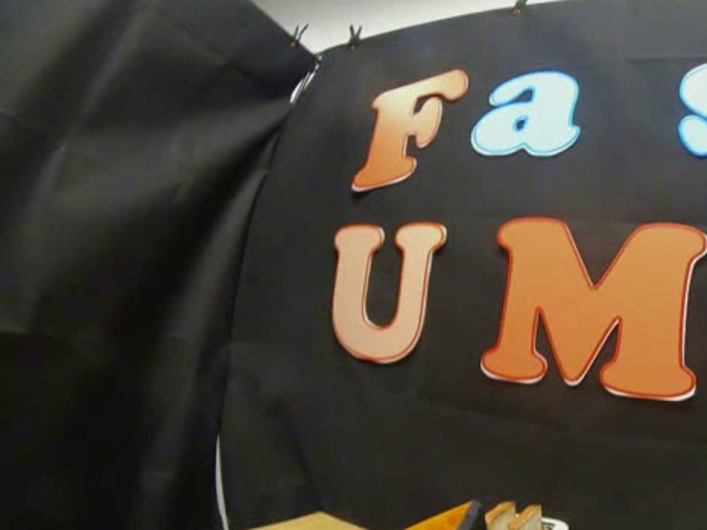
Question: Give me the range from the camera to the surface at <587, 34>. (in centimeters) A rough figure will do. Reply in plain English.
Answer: In this image, the depth of the surface at <587, 34> is roughly 90cm.

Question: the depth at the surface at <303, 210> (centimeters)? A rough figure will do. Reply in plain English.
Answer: Relative to the camera, the surface at <303, 210> sits at a depth of 123cm.

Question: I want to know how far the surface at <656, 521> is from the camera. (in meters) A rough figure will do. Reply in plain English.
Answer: The camera is separated from the surface at <656, 521> by 0.52m.

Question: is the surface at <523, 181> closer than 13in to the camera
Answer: no

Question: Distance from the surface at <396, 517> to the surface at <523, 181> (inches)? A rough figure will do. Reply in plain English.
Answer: Straight-line distance, the surface at <523, 181> to the surface at <396, 517>: 29in.

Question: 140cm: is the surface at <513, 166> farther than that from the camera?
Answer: no

